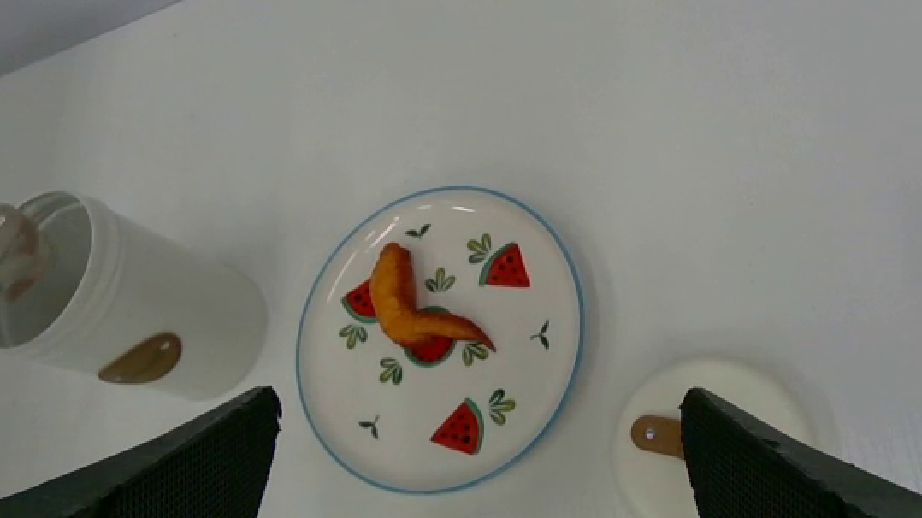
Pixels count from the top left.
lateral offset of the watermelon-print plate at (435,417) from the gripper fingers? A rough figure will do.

left: 0.03 m

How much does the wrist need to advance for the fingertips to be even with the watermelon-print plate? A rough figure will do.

0.14 m

